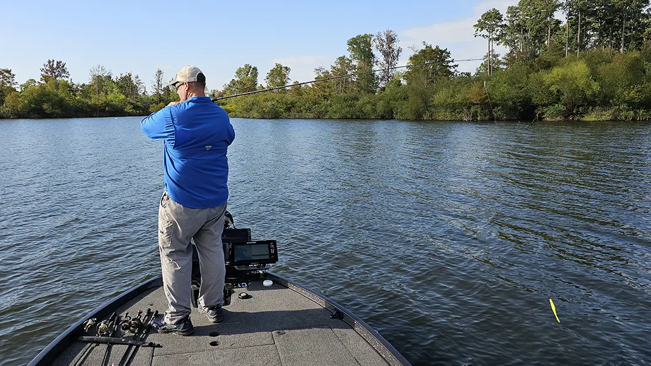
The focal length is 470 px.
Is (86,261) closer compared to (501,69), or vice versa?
(86,261)

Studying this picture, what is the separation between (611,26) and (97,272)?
92.9 meters

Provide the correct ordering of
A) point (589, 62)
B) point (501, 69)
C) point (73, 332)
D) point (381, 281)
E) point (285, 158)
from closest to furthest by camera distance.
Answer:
1. point (73, 332)
2. point (381, 281)
3. point (285, 158)
4. point (589, 62)
5. point (501, 69)

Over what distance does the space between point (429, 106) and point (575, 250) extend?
182 ft

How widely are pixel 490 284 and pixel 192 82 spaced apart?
20.0ft

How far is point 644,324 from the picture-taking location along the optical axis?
6704 millimetres

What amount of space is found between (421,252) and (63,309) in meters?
6.47

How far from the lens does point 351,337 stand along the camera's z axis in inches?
172

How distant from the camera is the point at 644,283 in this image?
806 centimetres

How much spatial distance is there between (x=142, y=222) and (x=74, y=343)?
26.7 feet

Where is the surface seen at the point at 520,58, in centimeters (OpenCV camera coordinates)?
(2719, -1739, 6626)

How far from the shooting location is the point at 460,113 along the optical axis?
191 feet

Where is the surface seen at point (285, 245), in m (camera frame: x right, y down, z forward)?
(-0.86, 1.35, 10.09)

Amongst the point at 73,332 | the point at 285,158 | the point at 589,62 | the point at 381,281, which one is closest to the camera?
the point at 73,332

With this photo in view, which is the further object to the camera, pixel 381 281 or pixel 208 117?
pixel 381 281

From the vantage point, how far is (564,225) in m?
11.4

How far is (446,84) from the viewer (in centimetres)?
6322

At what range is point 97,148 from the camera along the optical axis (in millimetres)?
30349

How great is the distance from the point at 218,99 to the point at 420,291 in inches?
177

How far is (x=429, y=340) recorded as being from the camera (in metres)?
6.28

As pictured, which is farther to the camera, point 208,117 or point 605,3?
point 605,3

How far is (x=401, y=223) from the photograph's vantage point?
11.8m

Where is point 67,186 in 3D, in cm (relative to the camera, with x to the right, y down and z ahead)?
(-911, 14, 1632)
